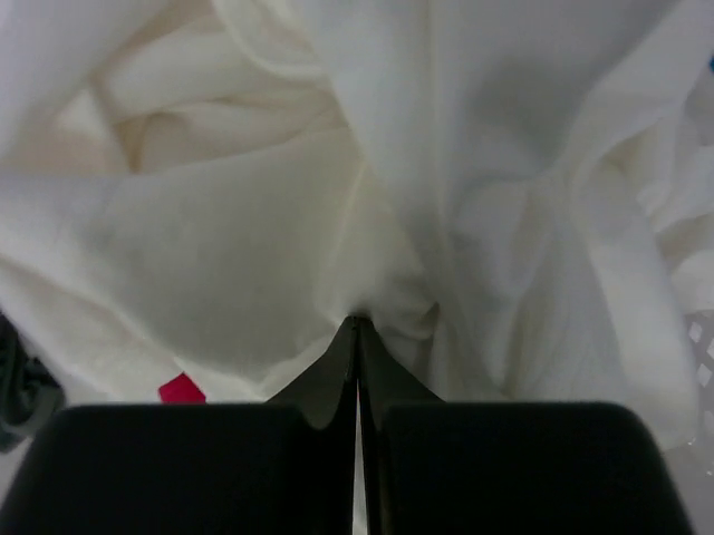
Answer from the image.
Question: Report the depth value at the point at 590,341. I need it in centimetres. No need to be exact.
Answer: Around 13 cm.

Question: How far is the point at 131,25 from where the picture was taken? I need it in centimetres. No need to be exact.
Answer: Roughly 13 cm.

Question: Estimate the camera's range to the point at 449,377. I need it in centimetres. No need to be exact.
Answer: That's 14 cm.

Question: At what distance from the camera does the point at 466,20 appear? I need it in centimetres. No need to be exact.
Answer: Maybe 11 cm.

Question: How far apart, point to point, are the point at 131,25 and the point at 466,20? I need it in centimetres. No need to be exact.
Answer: About 10 cm apart.

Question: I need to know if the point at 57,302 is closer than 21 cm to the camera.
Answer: Yes

